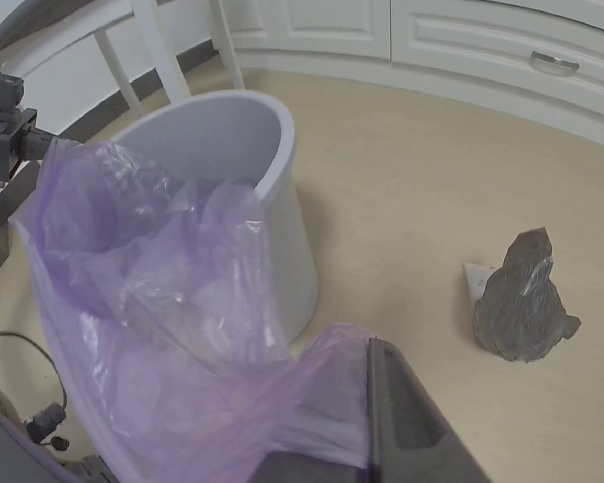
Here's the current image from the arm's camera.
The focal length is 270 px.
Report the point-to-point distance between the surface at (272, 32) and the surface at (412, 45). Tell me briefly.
Approximately 19.2 inches.

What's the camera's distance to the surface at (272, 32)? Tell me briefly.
The camera is 29.5 inches from the surface at (272, 32).

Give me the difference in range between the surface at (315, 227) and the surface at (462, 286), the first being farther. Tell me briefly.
Just about 4.7 inches.

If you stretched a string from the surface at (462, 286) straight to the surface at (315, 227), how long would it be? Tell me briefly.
~9.4 inches

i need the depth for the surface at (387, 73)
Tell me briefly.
Maybe 25.2 inches.

